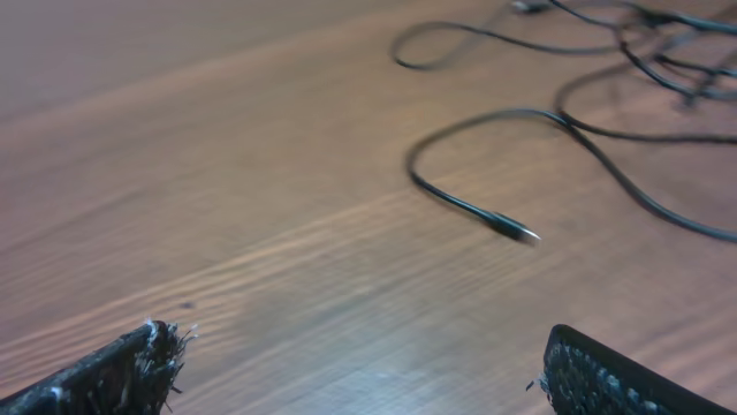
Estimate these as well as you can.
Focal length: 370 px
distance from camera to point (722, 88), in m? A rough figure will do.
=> 0.33 m
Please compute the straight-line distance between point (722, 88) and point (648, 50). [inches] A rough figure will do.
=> 3 in
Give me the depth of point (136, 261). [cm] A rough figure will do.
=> 28 cm
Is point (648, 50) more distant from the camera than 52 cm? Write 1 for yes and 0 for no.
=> 0
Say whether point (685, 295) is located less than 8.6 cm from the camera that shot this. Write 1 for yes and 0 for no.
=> 0
